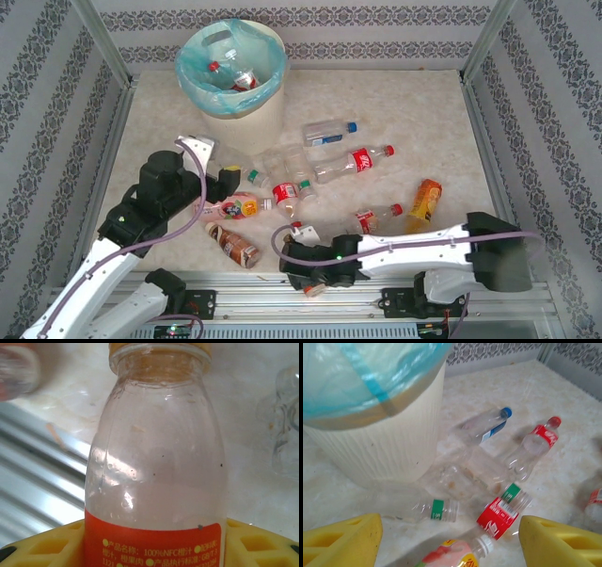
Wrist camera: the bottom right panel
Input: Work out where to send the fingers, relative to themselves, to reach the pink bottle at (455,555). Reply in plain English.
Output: Travel 0.6 centimetres right, 16.7 centimetres down and 10.1 centimetres forward.
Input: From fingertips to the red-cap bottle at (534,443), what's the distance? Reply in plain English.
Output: Something like 37.5 centimetres.
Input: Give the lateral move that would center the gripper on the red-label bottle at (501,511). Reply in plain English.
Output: About 8.5 centimetres right.
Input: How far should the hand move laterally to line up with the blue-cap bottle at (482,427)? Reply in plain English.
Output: 8.4 centimetres right.
